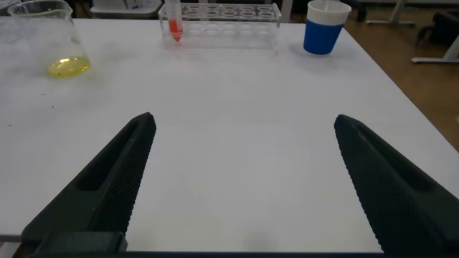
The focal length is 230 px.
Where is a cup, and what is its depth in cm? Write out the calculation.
Pixel: (330, 21)
Endpoints: (306, 25), (341, 29)
Apparent span = sqrt((341 - 306)^2 + (29 - 25)^2) = 35 px
True span ≈ 6.5 cm
Distance = focal length * true span / apparent span = 230 * 6.5 / 35 = 42.7 cm
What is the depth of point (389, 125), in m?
0.34
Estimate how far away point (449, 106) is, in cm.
156.3
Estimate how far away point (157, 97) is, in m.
0.38
